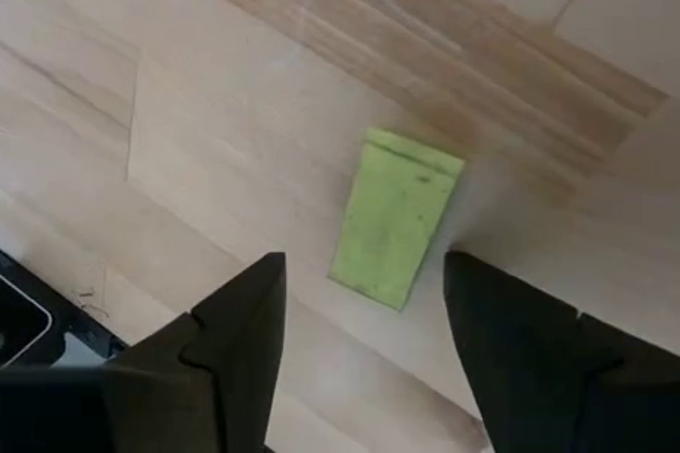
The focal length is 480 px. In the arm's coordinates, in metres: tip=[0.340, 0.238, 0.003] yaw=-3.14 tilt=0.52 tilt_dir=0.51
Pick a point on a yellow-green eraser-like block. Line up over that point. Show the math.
Yellow-green eraser-like block: pixel (407, 177)
Spot straight below the gripper: (378, 248)
Gap right in the image ≈ 0.004 m
Gap up in the image ≈ 0.021 m
Image right, in the arm's axes = (cos(yaw), sin(yaw)) = (cos(-3.14), sin(-3.14)) = (-1.000, -0.002)
Image up, in the arm's axes = (-sin(yaw), cos(yaw)) = (0.002, -1.000)
Move = gap right * image right + gap up * image up = 0.004 * (-1.000, -0.002) + 0.021 * (0.002, -1.000) = (-0.004, -0.021) m
Target = tip + move = (0.340, 0.238) + (-0.004, -0.021) = (0.336, 0.217) m
Distance to move = sqrt((-0.004)^2 + (-0.021)^2) = 0.021 m
Lined up before the move (within 0.02 m)? 0.021 >= 0.02, so no
